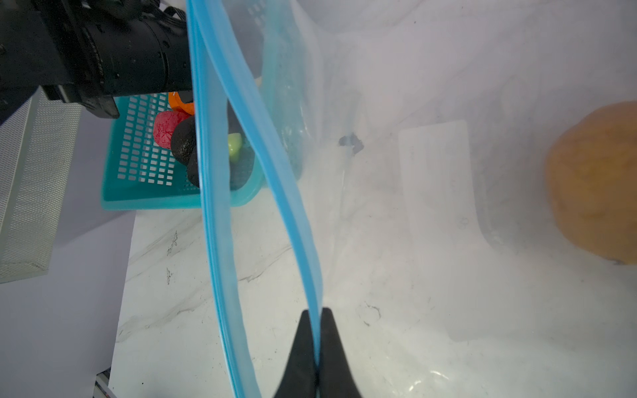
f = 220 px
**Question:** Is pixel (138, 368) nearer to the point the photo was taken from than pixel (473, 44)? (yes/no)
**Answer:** no

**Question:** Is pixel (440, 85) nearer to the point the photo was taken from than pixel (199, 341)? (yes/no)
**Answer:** yes

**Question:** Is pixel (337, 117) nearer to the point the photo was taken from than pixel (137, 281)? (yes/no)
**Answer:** yes

